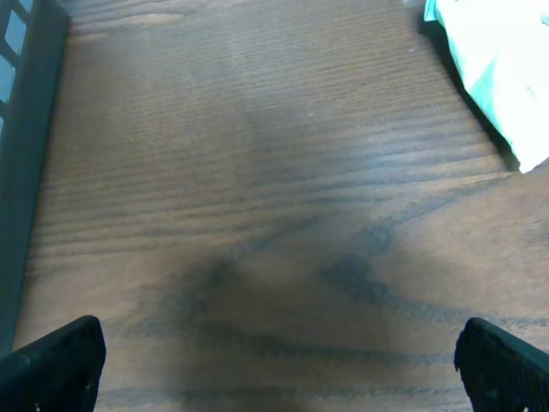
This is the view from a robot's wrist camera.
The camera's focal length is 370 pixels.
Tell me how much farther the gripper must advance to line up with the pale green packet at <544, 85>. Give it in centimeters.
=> 12.2
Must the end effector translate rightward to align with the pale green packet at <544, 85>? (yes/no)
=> Yes
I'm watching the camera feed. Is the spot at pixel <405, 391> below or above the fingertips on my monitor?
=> Below
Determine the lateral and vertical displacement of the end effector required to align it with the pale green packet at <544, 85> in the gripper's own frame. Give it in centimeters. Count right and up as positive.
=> 13.5, 4.6
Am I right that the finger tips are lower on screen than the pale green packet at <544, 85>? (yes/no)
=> Yes
